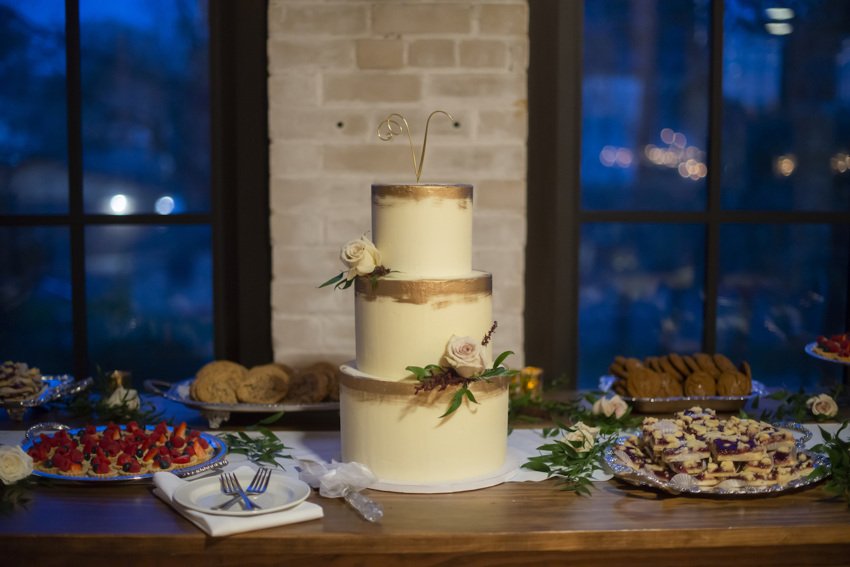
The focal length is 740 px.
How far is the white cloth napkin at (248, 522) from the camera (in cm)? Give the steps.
Opposite edges: (153, 478), (322, 515)
Physical span ≈ 27.2 cm
Span in the image = √((322 - 153)² + (515 - 478)²) = 173 px
Distance = focal length · physical span / span in the image = 740 · 27.2 / 173 = 116.3 cm
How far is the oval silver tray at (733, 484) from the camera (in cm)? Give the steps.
Opposite edges: (616, 477), (825, 455)
Physical span ≈ 36.4 cm
Span in the image = √((825 - 616)² + (477 - 455)²) = 210 px
Distance = focal length · physical span / span in the image = 740 · 36.4 / 210 = 128.3 cm
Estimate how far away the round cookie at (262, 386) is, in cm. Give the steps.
Opposite edges: (236, 389), (287, 389)
Physical span ≈ 12.6 cm
Span in the image = 287 - 236 = 51 px
Distance = focal length · physical span / span in the image = 740 · 12.6 / 51 = 182.8 cm
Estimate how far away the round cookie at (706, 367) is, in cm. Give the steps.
Opposite edges: (697, 353), (716, 379)
Physical span ≈ 8.2 cm
Span in the image = √((716 - 697)² + (379 - 353)²) = 32 px
Distance = focal length · physical span / span in the image = 740 · 8.2 / 32 = 189.6 cm
